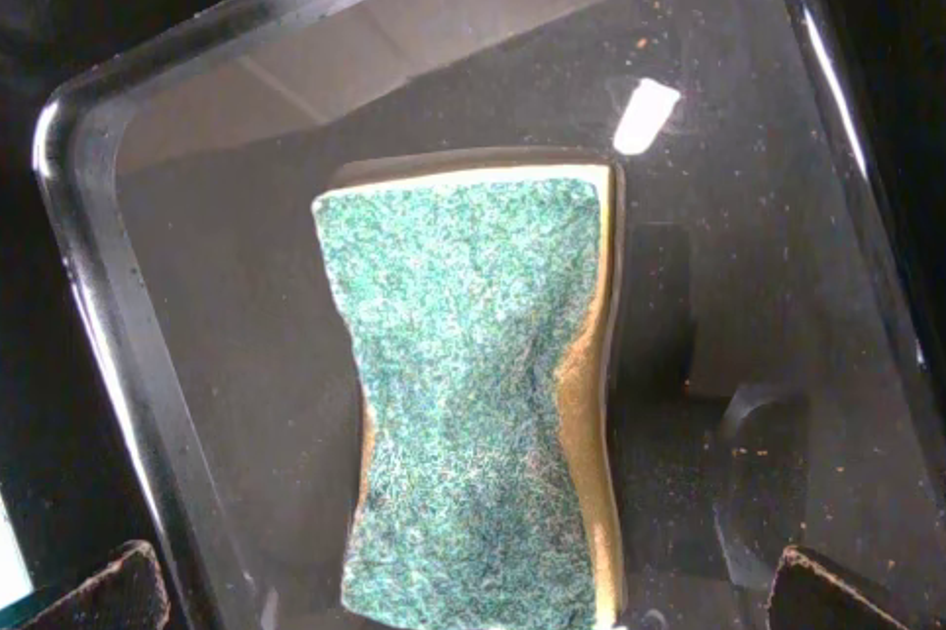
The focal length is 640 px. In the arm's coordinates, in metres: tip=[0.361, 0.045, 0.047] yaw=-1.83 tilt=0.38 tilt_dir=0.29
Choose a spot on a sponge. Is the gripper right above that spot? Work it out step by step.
Sponge: at (470, 389)
Going straight down, the gripper lands at: (491, 515)
Offset right in the image: about -0.004 m
Offset up in the image: about 0.024 m
Image right, in the arm's axes = (cos(yaw), sin(yaw)) = (cos(-1.83), sin(-1.83)) = (-0.256, -0.967)
Image up, in the arm's axes = (-sin(yaw), cos(yaw)) = (0.967, -0.256)
Move = offset right * image right + offset up * image up = -0.004 * (-0.256, -0.967) + 0.024 * (0.967, -0.256) = (0.024, -0.002) m
Target = tip + move = (0.361, 0.045) + (0.024, -0.002) = (0.385, 0.043) m
Length of the move = sqrt(0.024^2 + (-0.002)^2) = 0.024 m
Lined up (within 0.02 m)? 0.024 >= 0.02, so no
